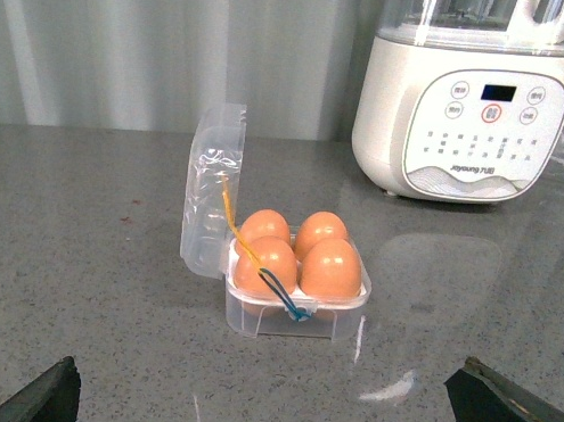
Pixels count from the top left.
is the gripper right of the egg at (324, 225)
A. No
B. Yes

A. No

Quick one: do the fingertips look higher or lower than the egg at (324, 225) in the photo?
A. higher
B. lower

B. lower

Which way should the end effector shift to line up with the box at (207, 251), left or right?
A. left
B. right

A. left

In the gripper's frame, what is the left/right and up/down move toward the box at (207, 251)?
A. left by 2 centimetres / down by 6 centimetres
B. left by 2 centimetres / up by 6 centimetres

A. left by 2 centimetres / down by 6 centimetres

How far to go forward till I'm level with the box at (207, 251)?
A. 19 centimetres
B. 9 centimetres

A. 19 centimetres

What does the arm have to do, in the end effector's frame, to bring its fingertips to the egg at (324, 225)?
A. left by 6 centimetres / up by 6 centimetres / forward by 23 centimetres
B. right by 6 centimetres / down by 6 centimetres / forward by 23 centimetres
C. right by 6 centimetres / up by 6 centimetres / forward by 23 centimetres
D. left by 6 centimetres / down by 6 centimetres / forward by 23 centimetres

B. right by 6 centimetres / down by 6 centimetres / forward by 23 centimetres

